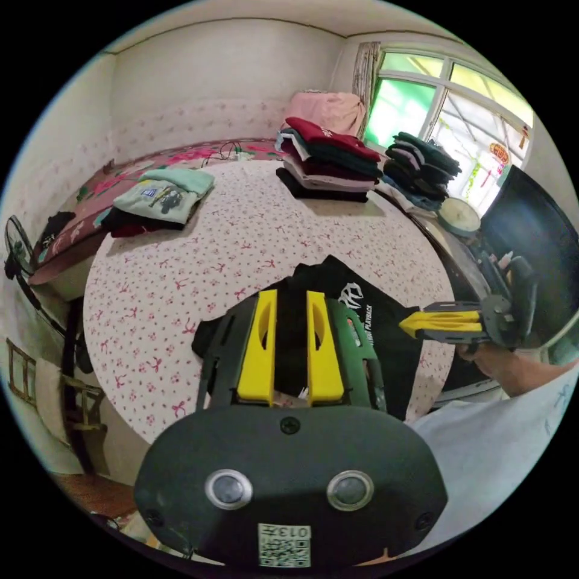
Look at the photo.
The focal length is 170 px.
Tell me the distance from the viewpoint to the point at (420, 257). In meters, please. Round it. Maybe 0.58 meters.
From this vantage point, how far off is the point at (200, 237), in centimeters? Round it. Estimated at 45 centimeters.
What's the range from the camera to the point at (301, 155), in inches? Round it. It's roughly 20 inches from the lens.
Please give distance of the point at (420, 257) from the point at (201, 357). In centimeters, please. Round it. About 81 centimeters apart.
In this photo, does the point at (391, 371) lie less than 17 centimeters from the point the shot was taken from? No
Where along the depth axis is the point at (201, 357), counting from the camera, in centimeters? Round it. It's about 26 centimeters away.
